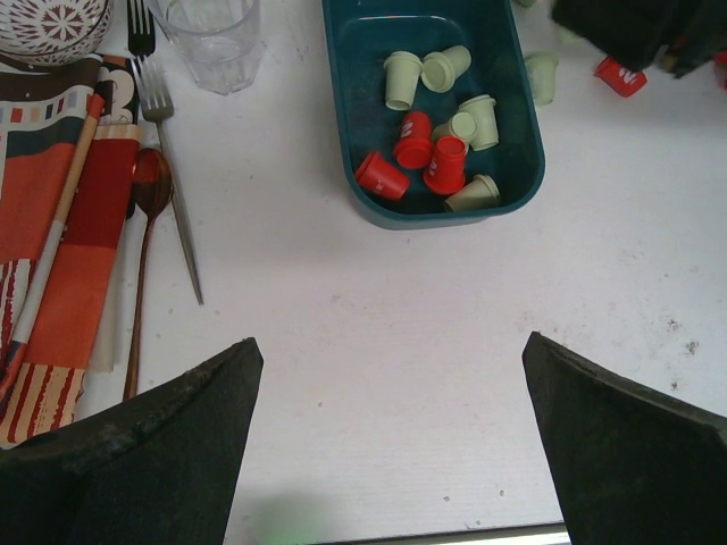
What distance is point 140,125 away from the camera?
1.289 ft

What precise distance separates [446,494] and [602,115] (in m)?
0.400

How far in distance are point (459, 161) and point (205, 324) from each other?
25.3 cm

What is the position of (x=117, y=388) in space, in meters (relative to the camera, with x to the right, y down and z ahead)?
(-0.197, 0.091, 0.352)

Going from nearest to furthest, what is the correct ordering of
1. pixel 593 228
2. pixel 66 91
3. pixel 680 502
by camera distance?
pixel 680 502 < pixel 66 91 < pixel 593 228

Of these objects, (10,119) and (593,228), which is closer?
(10,119)

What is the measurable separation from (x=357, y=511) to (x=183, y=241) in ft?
0.872

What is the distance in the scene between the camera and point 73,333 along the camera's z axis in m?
0.331

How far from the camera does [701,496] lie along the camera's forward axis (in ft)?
0.218

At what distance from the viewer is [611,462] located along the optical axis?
0.294 ft

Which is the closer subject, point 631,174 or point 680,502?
point 680,502

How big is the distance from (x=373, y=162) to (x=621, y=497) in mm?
326

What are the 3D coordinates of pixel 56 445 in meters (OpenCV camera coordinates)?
(-0.047, 0.026, 0.068)

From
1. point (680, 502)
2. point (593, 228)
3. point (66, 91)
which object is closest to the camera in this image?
point (680, 502)

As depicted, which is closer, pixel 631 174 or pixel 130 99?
pixel 130 99

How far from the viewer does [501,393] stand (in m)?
0.388

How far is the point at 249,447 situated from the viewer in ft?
1.170

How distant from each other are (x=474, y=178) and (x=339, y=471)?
10.90 inches

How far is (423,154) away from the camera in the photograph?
0.387 metres

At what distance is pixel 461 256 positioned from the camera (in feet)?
1.338

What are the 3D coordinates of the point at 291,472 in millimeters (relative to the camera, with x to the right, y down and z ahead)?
(-58, 160, 357)

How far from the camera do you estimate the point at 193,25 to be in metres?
0.392

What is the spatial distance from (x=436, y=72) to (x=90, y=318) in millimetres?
360
